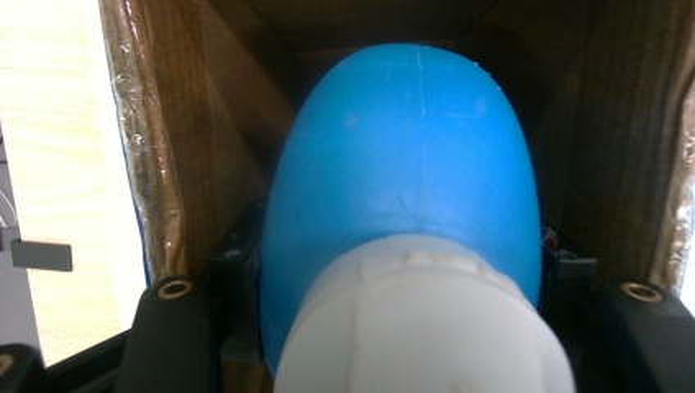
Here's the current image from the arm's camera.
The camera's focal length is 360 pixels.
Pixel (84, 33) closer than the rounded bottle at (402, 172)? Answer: no
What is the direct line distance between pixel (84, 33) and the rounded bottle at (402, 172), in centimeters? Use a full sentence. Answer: The real-world distance between pixel (84, 33) and the rounded bottle at (402, 172) is approximately 26.8 centimeters.
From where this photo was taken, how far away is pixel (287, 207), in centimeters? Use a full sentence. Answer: Looking through the camera, pixel (287, 207) is about 7.6 centimeters away.
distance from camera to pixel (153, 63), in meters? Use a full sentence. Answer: The estimated depth of pixel (153, 63) from the camera is 0.066 meters.
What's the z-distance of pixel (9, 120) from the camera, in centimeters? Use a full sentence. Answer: The range from the camera to pixel (9, 120) is 25.0 centimeters.
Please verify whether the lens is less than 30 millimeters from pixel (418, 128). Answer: no
